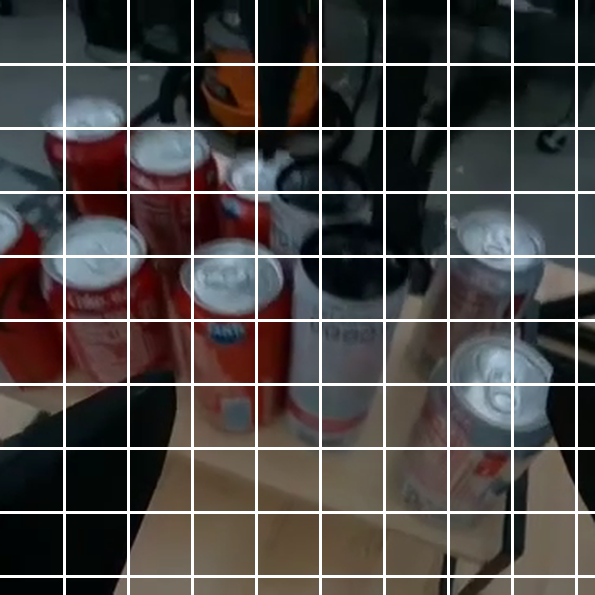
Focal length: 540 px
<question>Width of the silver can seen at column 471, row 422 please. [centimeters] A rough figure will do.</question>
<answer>6cm</answer>
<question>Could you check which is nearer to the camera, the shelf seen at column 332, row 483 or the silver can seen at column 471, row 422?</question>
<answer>The silver can</answer>
